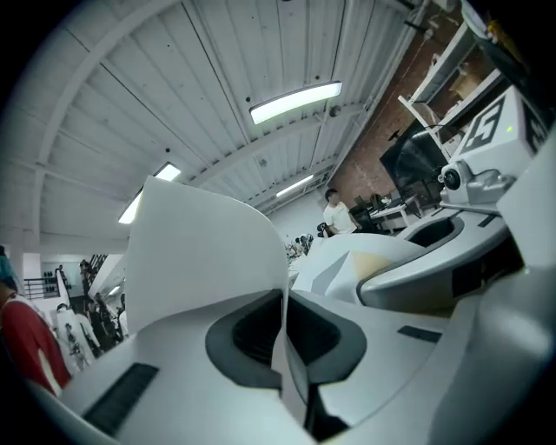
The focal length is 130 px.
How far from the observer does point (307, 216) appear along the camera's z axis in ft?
15.11

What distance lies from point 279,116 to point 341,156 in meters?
2.47

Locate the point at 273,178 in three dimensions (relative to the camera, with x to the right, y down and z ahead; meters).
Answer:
(-0.120, -1.173, 3.385)

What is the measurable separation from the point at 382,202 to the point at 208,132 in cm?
367.9

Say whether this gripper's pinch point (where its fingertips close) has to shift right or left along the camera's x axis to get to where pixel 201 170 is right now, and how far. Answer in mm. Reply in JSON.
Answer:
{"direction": "left", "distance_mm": 1248}

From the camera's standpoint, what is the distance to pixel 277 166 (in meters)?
2.94

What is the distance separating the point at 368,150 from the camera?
2.42 m

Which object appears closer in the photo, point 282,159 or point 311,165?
point 282,159

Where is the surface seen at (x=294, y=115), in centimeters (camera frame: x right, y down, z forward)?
(25.4, -167.8, 170.9)

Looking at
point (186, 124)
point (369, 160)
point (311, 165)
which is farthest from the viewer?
point (311, 165)

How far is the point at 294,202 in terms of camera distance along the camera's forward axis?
4676mm

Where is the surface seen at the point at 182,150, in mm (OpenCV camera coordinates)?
(-1244, -939, 1367)

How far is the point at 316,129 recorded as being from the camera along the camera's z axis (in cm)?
223.5

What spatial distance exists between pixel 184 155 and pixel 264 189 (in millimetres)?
2446

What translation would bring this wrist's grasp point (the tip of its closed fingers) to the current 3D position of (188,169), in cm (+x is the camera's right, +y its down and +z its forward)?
(-135.0, -86.9, 158.6)

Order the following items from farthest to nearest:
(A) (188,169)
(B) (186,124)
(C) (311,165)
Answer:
(C) (311,165) > (A) (188,169) > (B) (186,124)

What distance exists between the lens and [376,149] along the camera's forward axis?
220.5cm

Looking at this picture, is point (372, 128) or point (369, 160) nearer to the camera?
point (372, 128)

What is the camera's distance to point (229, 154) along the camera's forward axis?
1.91 m

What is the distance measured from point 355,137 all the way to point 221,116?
283.1 centimetres

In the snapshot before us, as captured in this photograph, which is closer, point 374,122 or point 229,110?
point 229,110

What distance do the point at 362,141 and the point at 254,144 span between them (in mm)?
2452

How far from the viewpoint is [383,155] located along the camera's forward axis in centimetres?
187.4

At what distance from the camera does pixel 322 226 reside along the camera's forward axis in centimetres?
241.0

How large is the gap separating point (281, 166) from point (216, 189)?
5.162ft

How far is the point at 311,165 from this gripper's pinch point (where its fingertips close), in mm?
4006
